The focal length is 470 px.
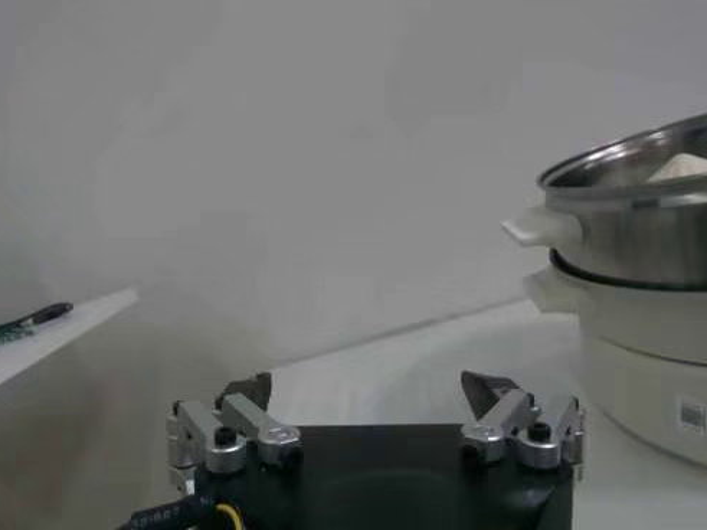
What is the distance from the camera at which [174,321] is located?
0.770m

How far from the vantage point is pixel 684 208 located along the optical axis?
0.284 meters

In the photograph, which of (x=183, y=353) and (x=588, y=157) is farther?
(x=183, y=353)

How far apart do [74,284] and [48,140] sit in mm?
227

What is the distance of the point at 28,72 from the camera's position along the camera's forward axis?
67.7cm

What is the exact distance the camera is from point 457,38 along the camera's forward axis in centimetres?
65.9

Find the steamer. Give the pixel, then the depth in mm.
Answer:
(684, 311), 308 mm

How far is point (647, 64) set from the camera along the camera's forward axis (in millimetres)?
656

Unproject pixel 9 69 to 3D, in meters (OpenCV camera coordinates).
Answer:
(-0.504, -0.285, 0.676)

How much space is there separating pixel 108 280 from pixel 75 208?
12.3cm

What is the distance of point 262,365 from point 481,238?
407 mm

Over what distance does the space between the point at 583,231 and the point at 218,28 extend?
22.23 inches

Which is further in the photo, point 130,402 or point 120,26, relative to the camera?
point 130,402

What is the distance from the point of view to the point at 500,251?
72.8cm

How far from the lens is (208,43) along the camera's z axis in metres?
0.665

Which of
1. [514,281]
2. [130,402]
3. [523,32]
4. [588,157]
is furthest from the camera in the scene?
[130,402]

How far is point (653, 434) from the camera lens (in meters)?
0.361

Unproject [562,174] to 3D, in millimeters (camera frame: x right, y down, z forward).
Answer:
(197, -85, 451)
